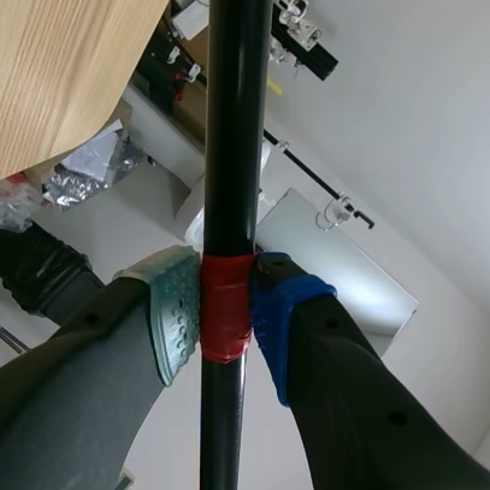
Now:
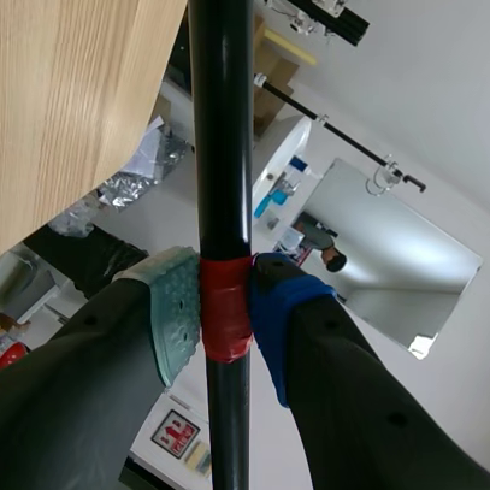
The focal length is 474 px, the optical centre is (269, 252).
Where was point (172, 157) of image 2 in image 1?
[126, 163]
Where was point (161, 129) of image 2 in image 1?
[119, 133]
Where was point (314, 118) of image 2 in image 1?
[275, 143]
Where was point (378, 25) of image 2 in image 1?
[346, 66]
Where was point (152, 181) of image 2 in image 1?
[102, 184]
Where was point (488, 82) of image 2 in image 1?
[441, 134]
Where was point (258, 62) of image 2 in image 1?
hidden
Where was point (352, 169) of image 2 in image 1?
[304, 201]
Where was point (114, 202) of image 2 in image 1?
[59, 201]
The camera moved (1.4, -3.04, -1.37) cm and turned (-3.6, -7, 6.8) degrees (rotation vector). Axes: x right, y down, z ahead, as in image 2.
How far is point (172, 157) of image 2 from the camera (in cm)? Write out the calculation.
In image 1: (126, 163)
Lens distortion: small
Corrected for the turn = (126, 163) rotated by (3.6, 7, -6.8) degrees = (175, 149)
Parallax in y = 149 - 157 = -8 px, too small to triangulate
Estimated depth ≈ 207.9 cm
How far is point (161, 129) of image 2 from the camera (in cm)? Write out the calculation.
In image 1: (119, 133)
Lens distortion: small
Corrected for the turn = (119, 133) rotated by (3.6, 7, -6.8) degrees = (164, 120)
Parallax in y = 120 - 129 = -9 px, too small to triangulate
Estimated depth ≈ 197.1 cm
